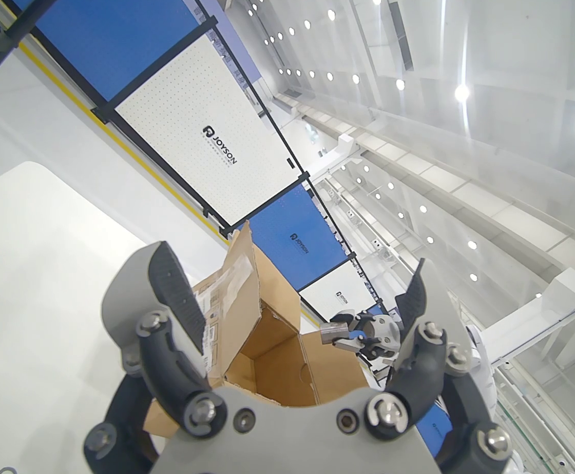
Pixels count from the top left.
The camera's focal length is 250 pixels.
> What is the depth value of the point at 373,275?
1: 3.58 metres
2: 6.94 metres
2
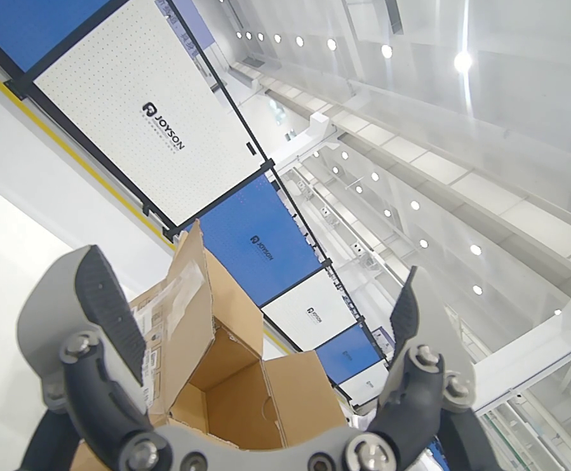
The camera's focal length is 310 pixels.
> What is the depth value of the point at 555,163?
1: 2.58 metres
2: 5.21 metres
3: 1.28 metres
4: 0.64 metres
2
